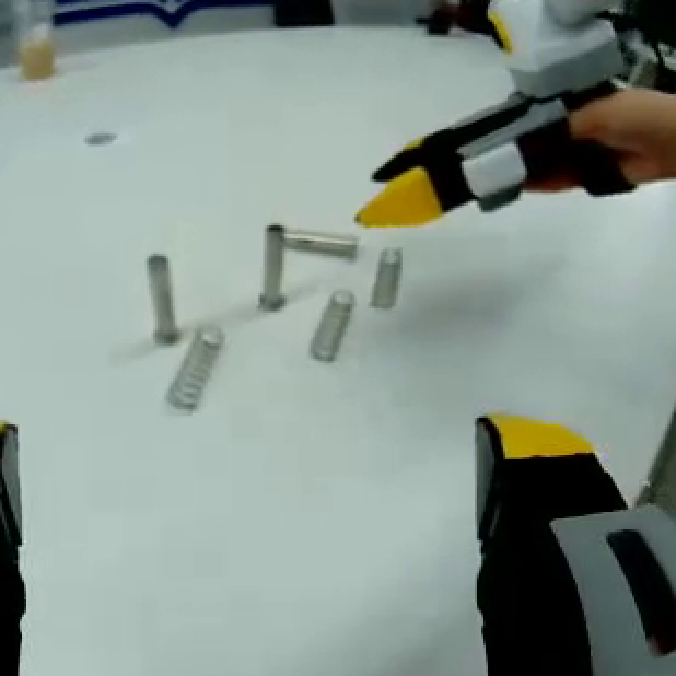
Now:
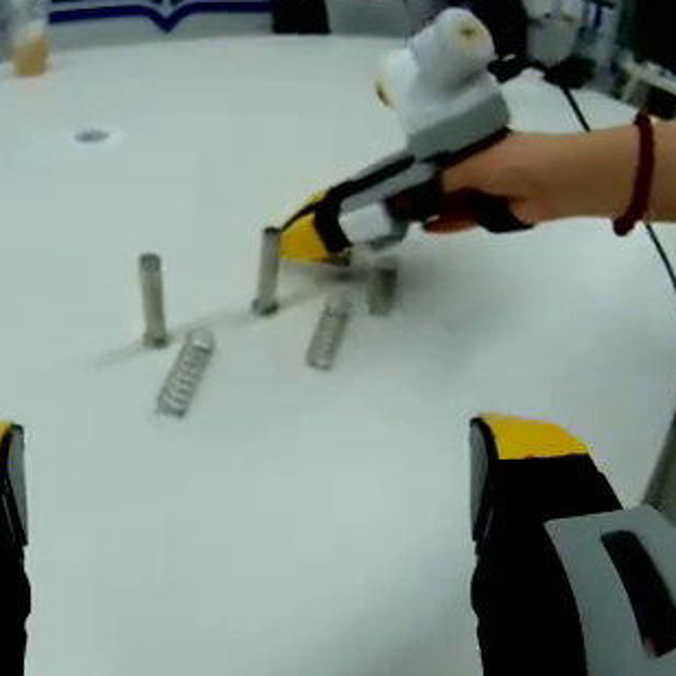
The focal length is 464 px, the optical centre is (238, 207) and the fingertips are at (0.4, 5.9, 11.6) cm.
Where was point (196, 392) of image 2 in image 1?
[206, 387]
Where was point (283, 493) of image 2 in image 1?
[289, 483]
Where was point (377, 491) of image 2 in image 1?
[381, 480]
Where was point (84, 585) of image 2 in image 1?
[89, 585]
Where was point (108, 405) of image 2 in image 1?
[119, 403]
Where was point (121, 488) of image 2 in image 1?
[133, 482]
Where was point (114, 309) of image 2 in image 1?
[123, 309]
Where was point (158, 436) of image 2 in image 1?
[168, 432]
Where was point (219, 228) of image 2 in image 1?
[225, 227]
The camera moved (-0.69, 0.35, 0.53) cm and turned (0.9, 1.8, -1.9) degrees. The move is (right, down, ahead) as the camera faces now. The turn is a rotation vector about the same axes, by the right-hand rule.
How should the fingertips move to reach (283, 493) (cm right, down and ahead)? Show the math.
Same point in image 1: (289, 483)
Lens distortion: noticeable, but triangulation still works here
Corrected for the turn = (289, 483) rotated by (-0.9, -1.8, 1.9) degrees = (265, 494)
Disparity in x = 265 − 283 = -18 px
Pixels from centre = 265 − 238 = 27 px
Depth = (focal length × move right − pixels from centre × move ahead) / disparity = (464 × (-0.69) − 27 × 0.53) / (-18) = (-320.16 − 14.31) / (-18) = -334.47 / (-18) = 18.6 cm
Right of the camera ≈ 2.1 cm
Down from the camera ≈ 13.3 cm
Offset = (right, down, depth) − fingertips = (2.1, 13.3, 18.6) − (0.4, 5.9, 11.6) = (1.7, 7.4, 7.0) cm
If I closed now, would that point be between the fingertips? no
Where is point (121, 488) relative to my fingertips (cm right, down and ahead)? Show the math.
Same point in image 1: (133, 482)
Lens distortion: noticeable, but triangulation still works here
Corrected for the turn = (133, 482) rotated by (-0.9, -1.8, 1.9) degrees = (107, 490)
Disparity in x = 107 − 121 = -14 px
Pixels from centre = 107 − 238 = -131 px
Depth = (focal length × move right − pixels from centre × move ahead) / disparity = (464 × (-0.69) − (-131) × 0.53) / (-14) = (-320.16 − (-69.43)) / (-14) = -250.73 / (-14) = 17.9 cm
Right of the camera ≈ -5.4 cm
Down from the camera ≈ 12.8 cm
Offset = (right, down, depth) − fingertips = (-5.4, 12.8, 17.9) − (0.4, 5.9, 11.6) = (-5.8, 6.9, 6.3) cm
If I closed now, would that point be between the fingertips? no
